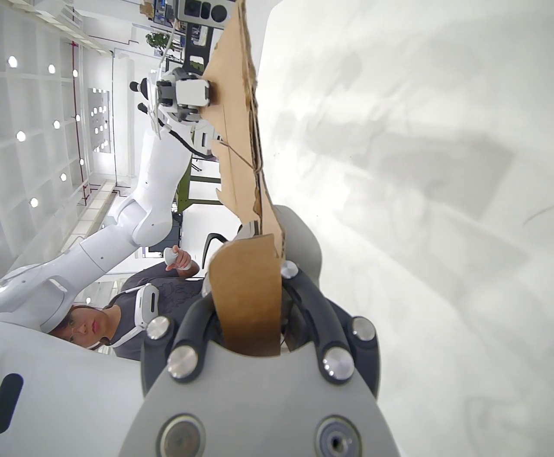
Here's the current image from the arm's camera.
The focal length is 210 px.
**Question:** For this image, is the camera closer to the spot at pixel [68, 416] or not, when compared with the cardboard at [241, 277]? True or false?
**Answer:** False

